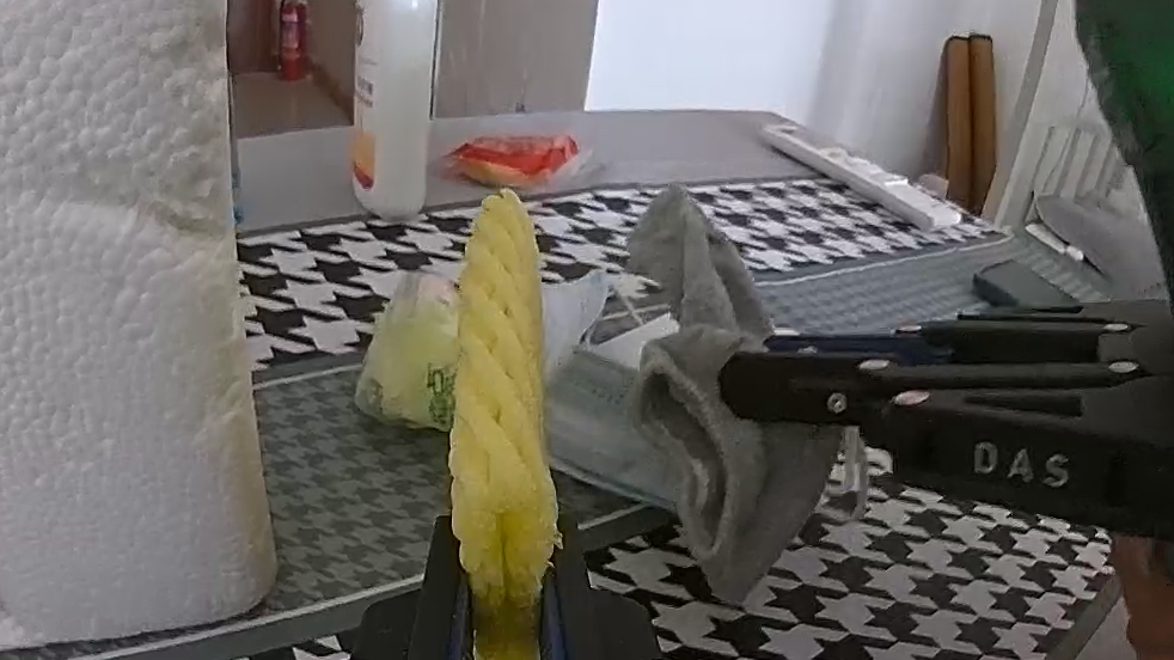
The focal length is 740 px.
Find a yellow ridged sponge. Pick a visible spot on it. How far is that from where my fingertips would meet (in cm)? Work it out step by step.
Where the fingertips would meet: pixel (500, 538), depth ≈ 13.1 cm
Yellow ridged sponge: pixel (499, 462), depth ≈ 9.9 cm
Forward = object depth − fingertip depth = 9.9 − 13.1 = -3.2 cm
Right of the fingertips ≈ 0.0 cm
Down from the fingertips ≈ -1.9 cm
Straight-line distance = √(forward² + right² + down²) = √((-3.2)² + 0.0² + (-1.9)²) = 3.7 cm
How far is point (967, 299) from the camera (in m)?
0.393
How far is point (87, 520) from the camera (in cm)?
14.2
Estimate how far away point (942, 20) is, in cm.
181.6
